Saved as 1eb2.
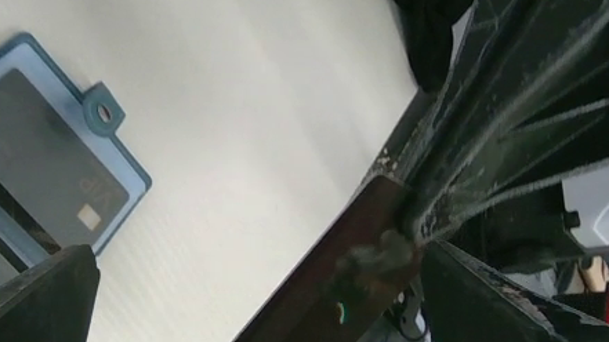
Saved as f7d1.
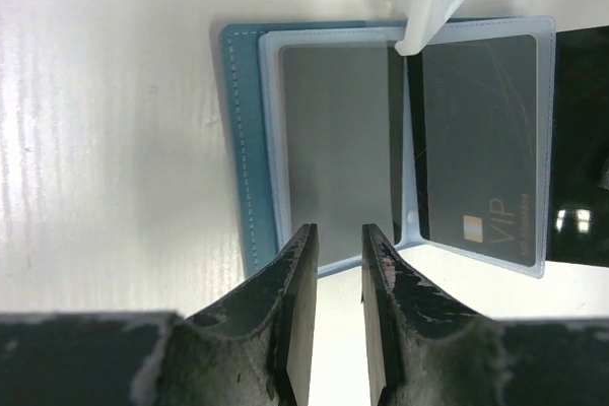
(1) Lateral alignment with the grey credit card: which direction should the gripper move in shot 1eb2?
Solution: left
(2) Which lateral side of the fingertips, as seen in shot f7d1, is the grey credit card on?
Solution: right
